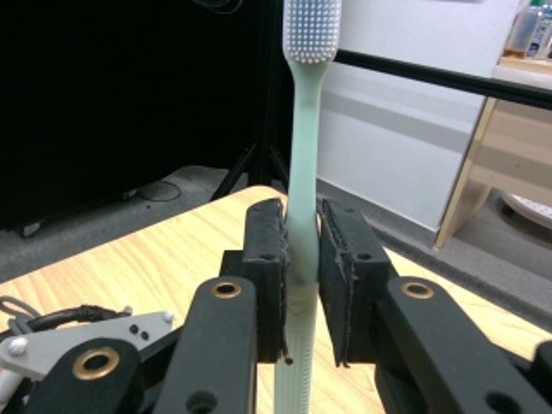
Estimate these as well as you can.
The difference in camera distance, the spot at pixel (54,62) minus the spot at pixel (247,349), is 1.05 metres.
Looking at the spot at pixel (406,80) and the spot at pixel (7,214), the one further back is the spot at pixel (406,80).
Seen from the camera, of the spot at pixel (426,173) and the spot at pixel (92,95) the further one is the spot at pixel (426,173).
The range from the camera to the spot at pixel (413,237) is 1.59 metres.
